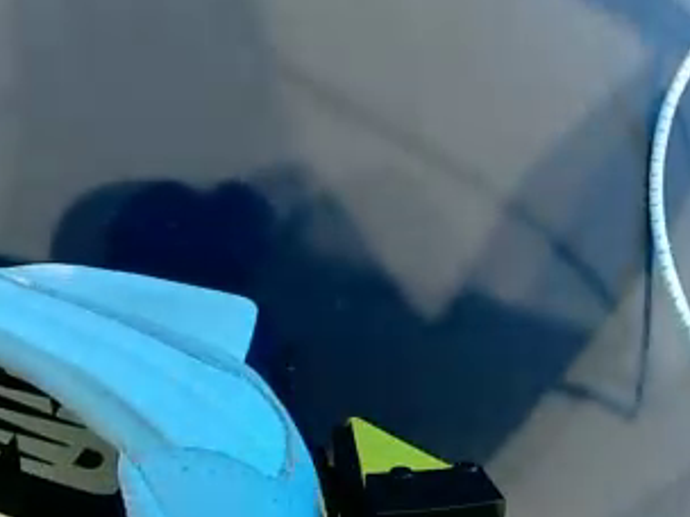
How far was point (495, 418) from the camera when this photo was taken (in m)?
0.226

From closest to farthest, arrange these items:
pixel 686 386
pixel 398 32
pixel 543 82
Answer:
pixel 398 32, pixel 543 82, pixel 686 386

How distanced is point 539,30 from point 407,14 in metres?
0.089

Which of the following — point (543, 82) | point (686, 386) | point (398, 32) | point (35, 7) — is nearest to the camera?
point (35, 7)

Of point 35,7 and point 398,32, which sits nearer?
point 35,7

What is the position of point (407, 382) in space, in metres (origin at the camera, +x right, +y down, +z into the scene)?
(0.029, 0.056, 0.212)

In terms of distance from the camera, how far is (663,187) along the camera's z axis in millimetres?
274

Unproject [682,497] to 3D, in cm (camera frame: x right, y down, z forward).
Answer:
(28.0, 19.8, 28.6)

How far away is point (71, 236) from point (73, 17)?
0.331ft

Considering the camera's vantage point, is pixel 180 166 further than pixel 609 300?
No

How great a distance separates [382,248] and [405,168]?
3.8 cm

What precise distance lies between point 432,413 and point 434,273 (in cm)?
6.6

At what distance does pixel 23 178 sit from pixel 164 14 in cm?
9.5

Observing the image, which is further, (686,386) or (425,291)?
(686,386)

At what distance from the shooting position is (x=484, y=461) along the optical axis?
0.734 ft

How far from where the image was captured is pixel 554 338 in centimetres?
23.8

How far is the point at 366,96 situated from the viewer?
0.210 m

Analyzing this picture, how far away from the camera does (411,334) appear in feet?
0.698

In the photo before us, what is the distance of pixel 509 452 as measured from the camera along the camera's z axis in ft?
0.749

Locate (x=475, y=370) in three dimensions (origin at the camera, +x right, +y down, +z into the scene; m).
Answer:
(0.064, 0.054, 0.223)

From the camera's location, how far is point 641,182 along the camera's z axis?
0.873ft

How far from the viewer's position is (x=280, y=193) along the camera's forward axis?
0.197m

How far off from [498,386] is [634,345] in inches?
4.36
